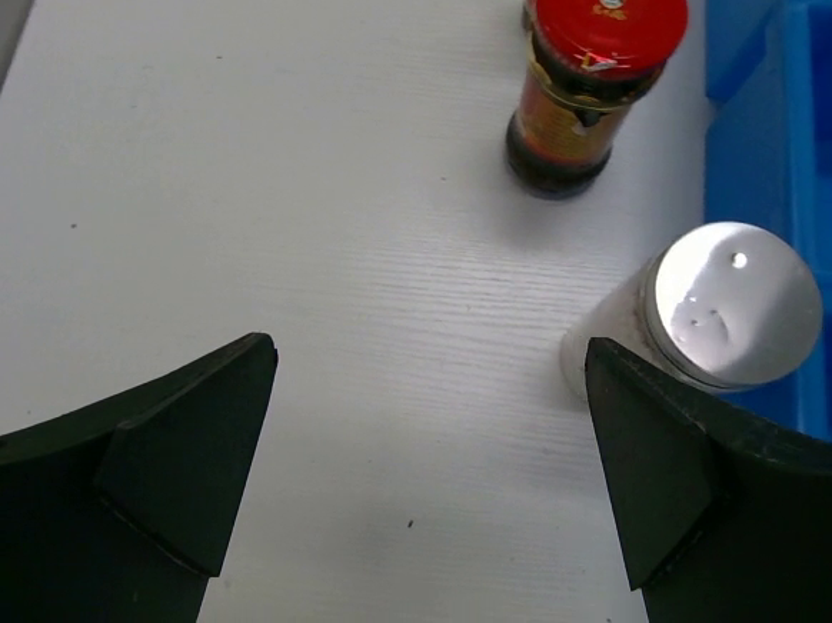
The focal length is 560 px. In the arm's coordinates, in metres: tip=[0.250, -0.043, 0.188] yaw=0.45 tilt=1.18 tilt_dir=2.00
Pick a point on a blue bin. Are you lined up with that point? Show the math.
Blue bin: pixel (811, 143)
Spot straight below the gripper: (424, 407)
Gap right in the image ~ 0.167 m
Gap up in the image ~ 0.104 m
Image right, in the arm's axes = (cos(yaw), sin(yaw)) = (cos(0.45), sin(0.45)) = (0.900, 0.435)
Image up, in the arm's axes = (-sin(yaw), cos(yaw)) = (-0.435, 0.900)
Move = gap right * image right + gap up * image up = 0.167 * (0.900, 0.435) + 0.104 * (-0.435, 0.900) = (0.105, 0.166) m
Target = tip + move = (0.250, -0.043) + (0.105, 0.166) = (0.355, 0.123) m
Distance to move = sqrt(0.105**2 + 0.166**2) = 0.196 m
Lined up (within 0.02 m)? 0.196 >= 0.02, so no
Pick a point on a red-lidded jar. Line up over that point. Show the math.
Red-lidded jar: pixel (611, 16)
Spot straight below the gripper: (424, 407)
Gap right in the image ~ 0.075 m
Gap up in the image ~ 0.148 m
Image right, in the arm's axes = (cos(yaw), sin(yaw)) = (cos(0.45), sin(0.45)) = (0.900, 0.435)
Image up, in the arm's axes = (-sin(yaw), cos(yaw)) = (-0.435, 0.900)
Move = gap right * image right + gap up * image up = 0.075 * (0.900, 0.435) + 0.148 * (-0.435, 0.900) = (0.003, 0.166) m
Target = tip + move = (0.250, -0.043) + (0.003, 0.166) = (0.253, 0.123) m
Distance to move = sqrt(0.003**2 + 0.166**2) = 0.166 m
Lined up before moving (within 0.02 m)? 0.166 >= 0.02, so no
